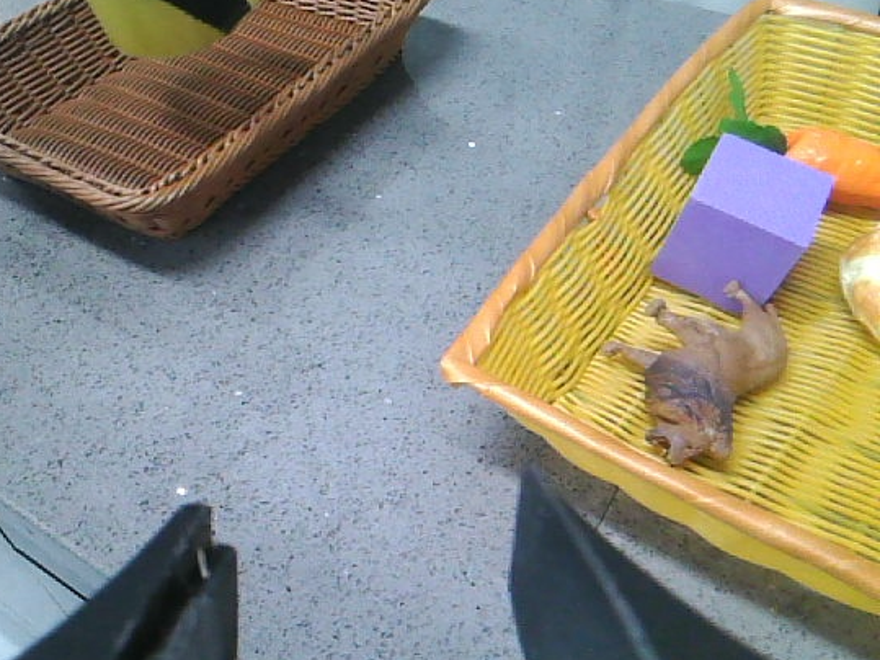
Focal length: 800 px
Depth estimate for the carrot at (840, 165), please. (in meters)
0.453
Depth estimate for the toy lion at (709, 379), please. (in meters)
0.363
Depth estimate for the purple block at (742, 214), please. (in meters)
0.395
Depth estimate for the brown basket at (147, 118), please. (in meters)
0.585
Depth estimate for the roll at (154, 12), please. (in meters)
0.464
